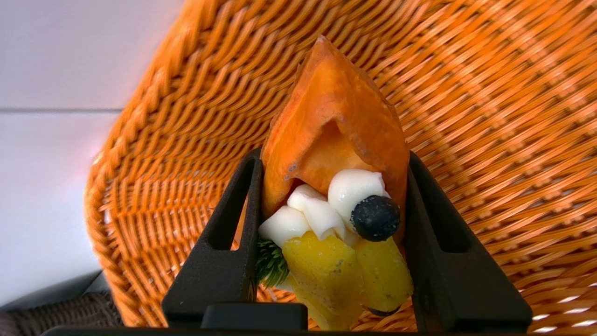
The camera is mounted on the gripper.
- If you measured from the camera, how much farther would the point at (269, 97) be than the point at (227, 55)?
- 33mm.
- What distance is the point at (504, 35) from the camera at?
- 124mm.
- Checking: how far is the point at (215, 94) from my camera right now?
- 148mm.
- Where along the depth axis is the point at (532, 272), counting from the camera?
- 131mm.
